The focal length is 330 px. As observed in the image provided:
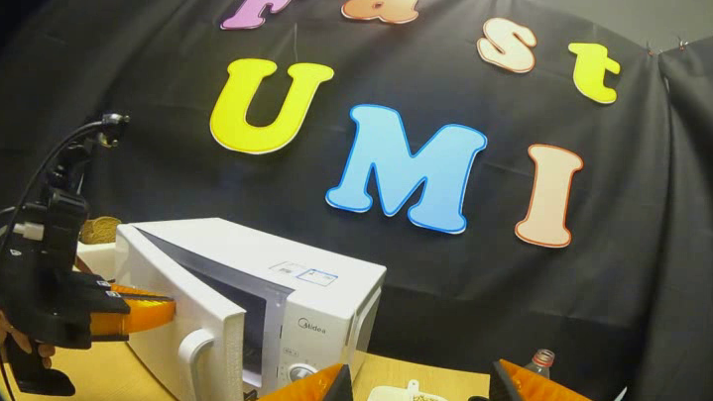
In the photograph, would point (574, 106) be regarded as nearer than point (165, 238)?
No

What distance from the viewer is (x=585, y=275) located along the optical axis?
2.003ft

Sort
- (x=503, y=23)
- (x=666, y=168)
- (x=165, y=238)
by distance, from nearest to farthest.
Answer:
1. (x=165, y=238)
2. (x=666, y=168)
3. (x=503, y=23)

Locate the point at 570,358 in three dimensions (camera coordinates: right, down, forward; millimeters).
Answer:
(529, 452, 570)

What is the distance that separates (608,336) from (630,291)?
0.486 feet

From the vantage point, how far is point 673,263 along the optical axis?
444 millimetres

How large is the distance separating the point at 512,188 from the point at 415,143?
0.266m

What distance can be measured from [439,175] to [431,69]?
341mm

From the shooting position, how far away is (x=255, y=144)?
0.803 m

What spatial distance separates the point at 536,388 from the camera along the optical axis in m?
0.088

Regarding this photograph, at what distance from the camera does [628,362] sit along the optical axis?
0.504 meters

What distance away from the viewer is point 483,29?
78.1cm

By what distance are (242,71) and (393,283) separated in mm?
798

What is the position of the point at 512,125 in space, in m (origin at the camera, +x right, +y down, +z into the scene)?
(0.385, -0.230, 0.720)

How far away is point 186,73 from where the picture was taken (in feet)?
2.831

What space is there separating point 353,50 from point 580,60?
2.265 ft

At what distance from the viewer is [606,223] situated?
2.040 ft

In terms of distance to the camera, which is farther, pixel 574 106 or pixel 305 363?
pixel 574 106

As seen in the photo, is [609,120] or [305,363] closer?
[305,363]

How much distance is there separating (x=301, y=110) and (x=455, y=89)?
0.401m

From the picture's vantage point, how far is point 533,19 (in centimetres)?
77.3

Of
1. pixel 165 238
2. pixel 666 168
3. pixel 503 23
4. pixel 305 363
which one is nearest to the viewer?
pixel 305 363

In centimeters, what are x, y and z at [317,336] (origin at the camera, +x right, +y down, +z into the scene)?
(-4.8, 16.5, 31.6)
